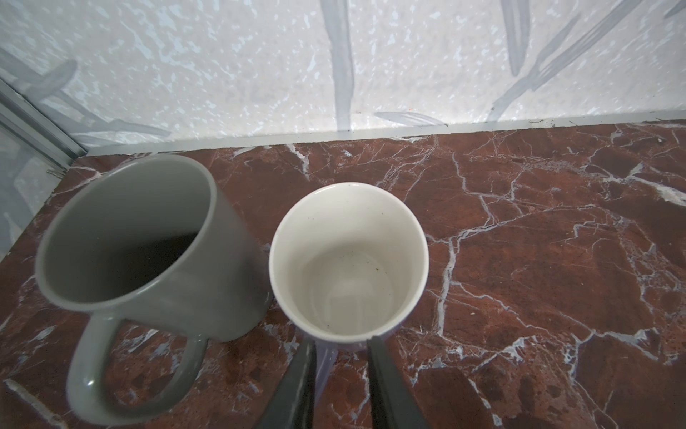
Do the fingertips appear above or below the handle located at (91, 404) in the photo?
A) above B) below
A)
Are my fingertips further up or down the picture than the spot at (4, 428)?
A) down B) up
B)
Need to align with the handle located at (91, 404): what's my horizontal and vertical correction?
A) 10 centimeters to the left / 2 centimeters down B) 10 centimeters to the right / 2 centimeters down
A)
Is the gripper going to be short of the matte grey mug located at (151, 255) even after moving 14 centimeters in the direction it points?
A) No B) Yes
A)
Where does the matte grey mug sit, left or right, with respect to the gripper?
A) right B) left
B)
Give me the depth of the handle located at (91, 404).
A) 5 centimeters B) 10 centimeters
B)
